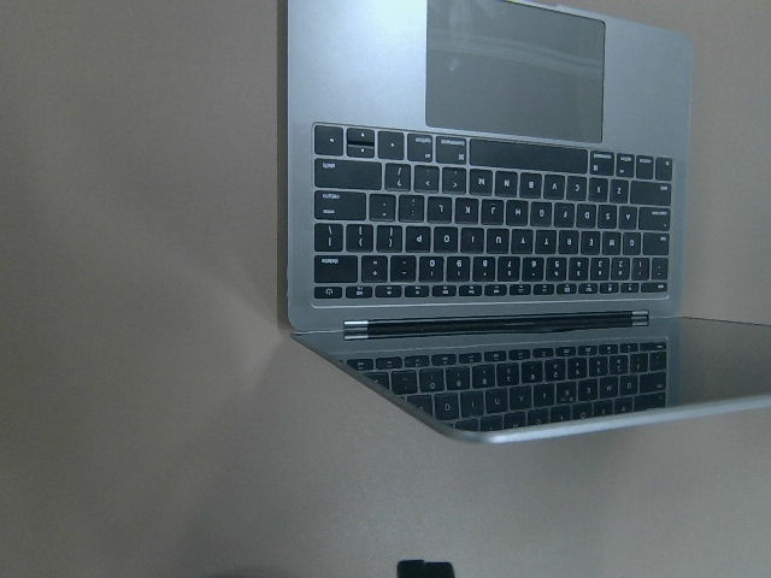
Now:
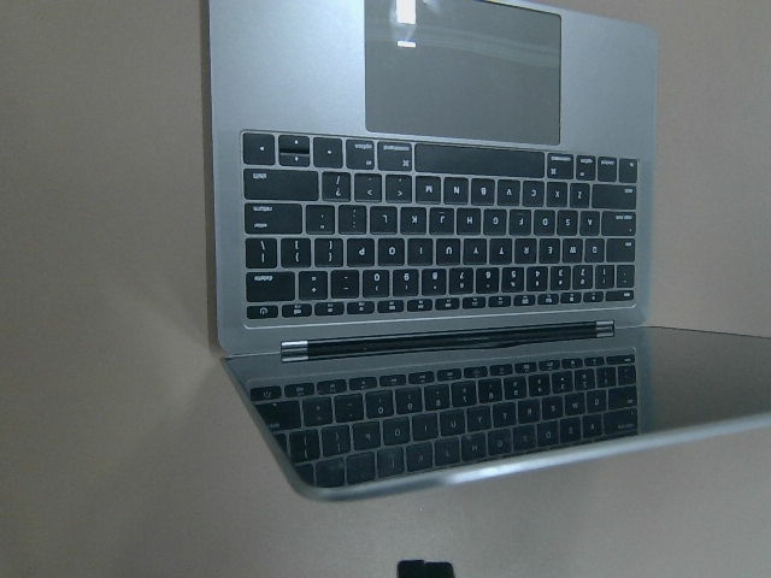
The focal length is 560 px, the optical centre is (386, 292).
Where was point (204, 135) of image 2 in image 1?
[279, 127]
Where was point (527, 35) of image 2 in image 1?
[573, 40]
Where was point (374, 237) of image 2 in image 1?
[430, 226]
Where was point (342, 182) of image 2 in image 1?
[403, 173]
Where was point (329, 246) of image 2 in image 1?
[390, 232]
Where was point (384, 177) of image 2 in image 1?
[441, 169]
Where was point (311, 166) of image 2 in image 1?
[375, 158]
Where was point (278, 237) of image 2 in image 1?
[344, 223]
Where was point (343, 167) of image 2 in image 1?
[405, 160]
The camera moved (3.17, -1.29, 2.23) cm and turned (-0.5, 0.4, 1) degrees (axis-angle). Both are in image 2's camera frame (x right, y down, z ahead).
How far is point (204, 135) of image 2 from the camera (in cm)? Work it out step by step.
In image 1: (279, 127)
Lens distortion: small
Corrected for the turn = (279, 127) rotated by (0.5, -0.4, -1) degrees = (272, 123)
Shift in x = 272 - 204 = 68 px
Pixels from centre = 272 - 386 = -114 px
Depth = (focal length * move right - pixels from centre * move ahead) / shift = (560 * 3.17 - (-114) * 2.23) / 68 = (1775.2 - (-254.22)) / 68 = 2029.42 / 68 = 29.8 cm
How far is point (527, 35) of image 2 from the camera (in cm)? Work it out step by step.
In image 1: (573, 40)
Lens distortion: small
Corrected for the turn = (573, 40) rotated by (0.5, -0.4, -1) degrees = (565, 31)
Shift in x = 565 - 527 = 38 px
Pixels from centre = 565 - 386 = 179 px
Depth = (focal length * move right - pixels from centre * move ahead) / shift = (560 * 3.17 - 179 * 2.23) / 38 = (1775.2 - 399.17) / 38 = 1376.03 / 38 = 36.2 cm
